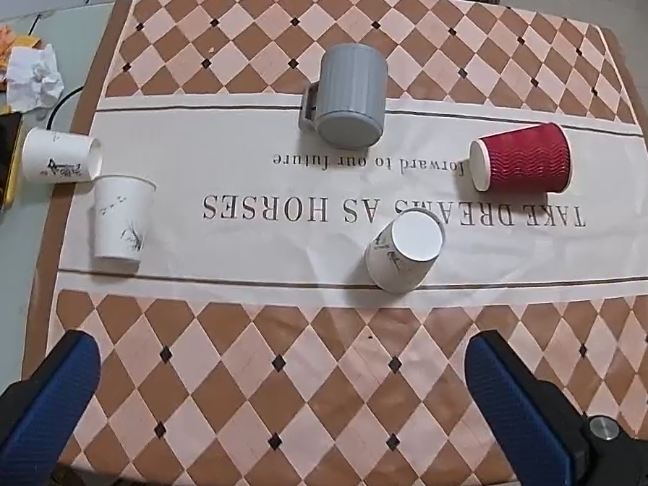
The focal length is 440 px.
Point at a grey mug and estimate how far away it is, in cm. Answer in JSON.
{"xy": [349, 95], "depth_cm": 46.7}
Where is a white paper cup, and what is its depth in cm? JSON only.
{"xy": [405, 252], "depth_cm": 38.7}
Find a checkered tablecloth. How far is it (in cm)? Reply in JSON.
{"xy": [349, 386], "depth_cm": 42.2}
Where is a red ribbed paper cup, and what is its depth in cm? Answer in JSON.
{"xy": [523, 160], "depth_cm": 44.1}
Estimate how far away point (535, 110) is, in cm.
54.5
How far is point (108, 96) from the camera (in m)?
0.58
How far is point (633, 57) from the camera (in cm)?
151.8
